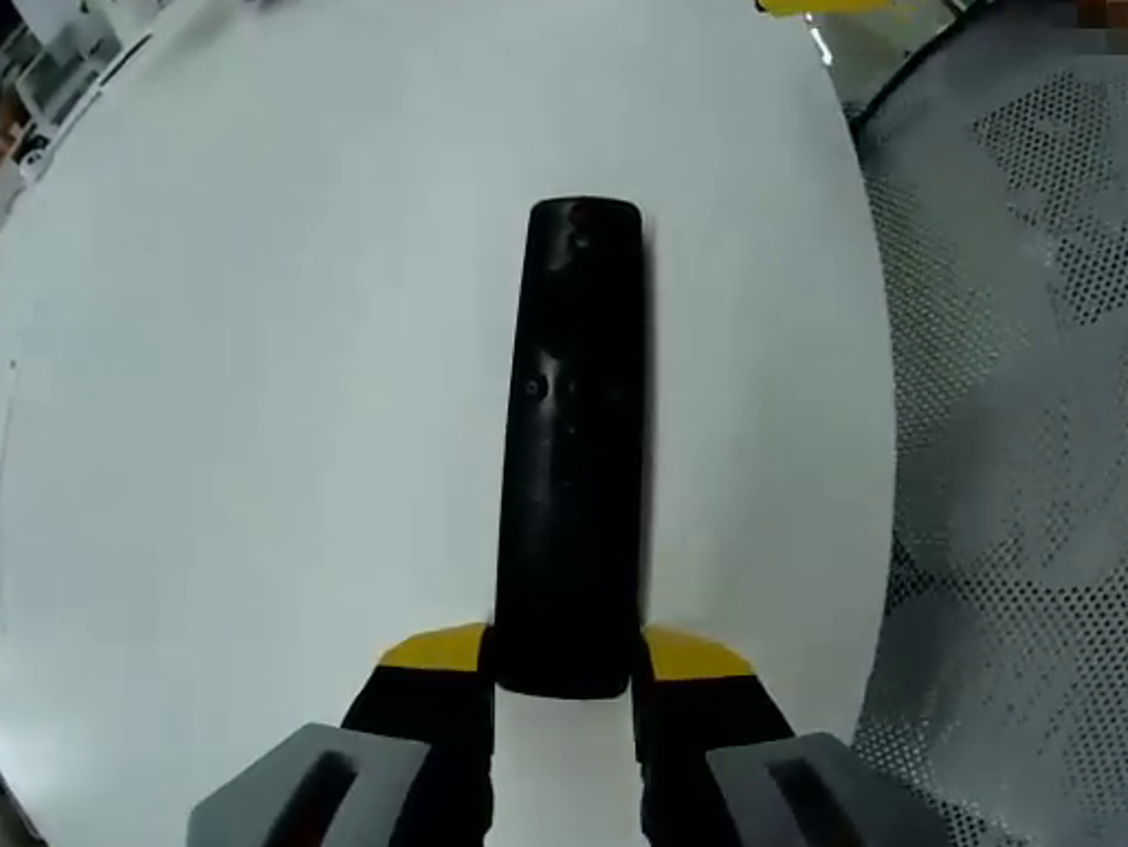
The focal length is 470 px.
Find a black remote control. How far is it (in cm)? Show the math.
Location: (574, 452)
Edge pixels: (507, 446), (643, 450)
Apparent size = sqrt((643 - 507)^2 + (450 - 446)^2) = 136 px
True size: about 3.7 cm
Distance from the camera = focal length * true size / apparent size = 470 * 3.7 / 136 = 12.8 cm
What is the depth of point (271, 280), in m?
0.163
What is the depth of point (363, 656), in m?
0.124
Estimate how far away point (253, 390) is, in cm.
15.0
